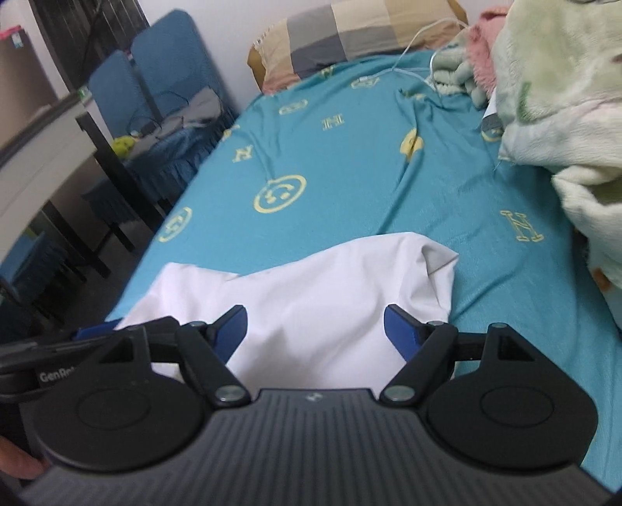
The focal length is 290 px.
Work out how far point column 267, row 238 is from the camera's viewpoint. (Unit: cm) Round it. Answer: 34 cm
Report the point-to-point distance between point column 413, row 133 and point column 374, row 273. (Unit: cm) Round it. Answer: 27 cm
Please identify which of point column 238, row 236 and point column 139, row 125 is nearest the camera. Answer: point column 238, row 236
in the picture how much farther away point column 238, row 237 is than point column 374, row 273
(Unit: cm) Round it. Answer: 16 cm
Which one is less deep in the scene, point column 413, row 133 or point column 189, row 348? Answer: point column 189, row 348
